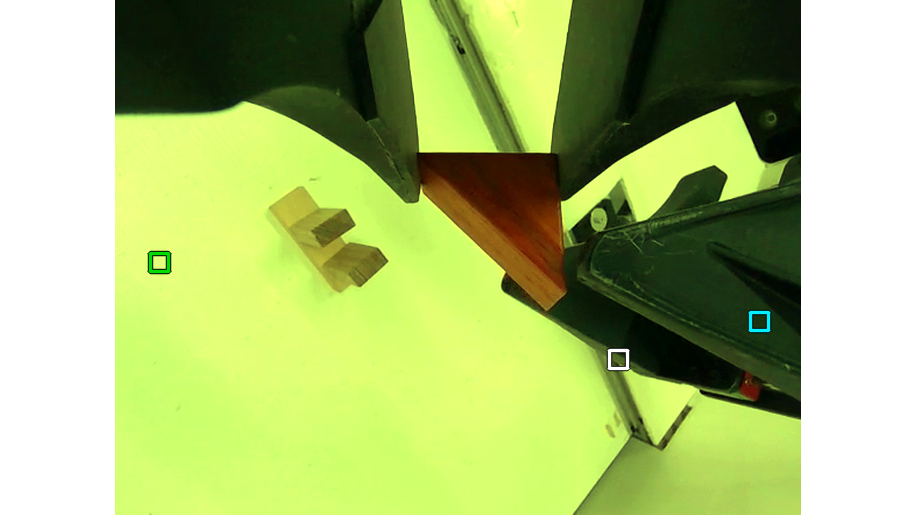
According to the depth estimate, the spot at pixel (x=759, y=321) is 12.2 cm from the camera.
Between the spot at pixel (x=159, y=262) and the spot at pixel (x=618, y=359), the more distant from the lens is the spot at pixel (x=159, y=262).
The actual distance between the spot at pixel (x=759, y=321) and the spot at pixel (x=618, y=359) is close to 7.5 cm.
